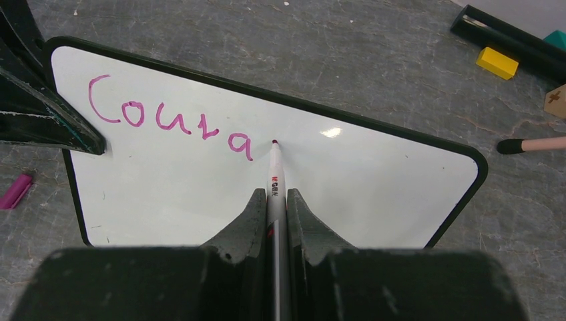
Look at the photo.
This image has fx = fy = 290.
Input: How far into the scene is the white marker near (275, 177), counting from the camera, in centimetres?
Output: Around 15.4 centimetres
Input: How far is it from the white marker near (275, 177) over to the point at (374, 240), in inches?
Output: Around 5.0 inches
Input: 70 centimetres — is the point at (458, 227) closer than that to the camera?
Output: Yes
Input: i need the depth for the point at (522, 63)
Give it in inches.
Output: Around 16.0 inches
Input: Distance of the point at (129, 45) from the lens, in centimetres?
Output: Around 37.8 centimetres
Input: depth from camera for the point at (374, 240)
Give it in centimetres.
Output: Around 23.4 centimetres
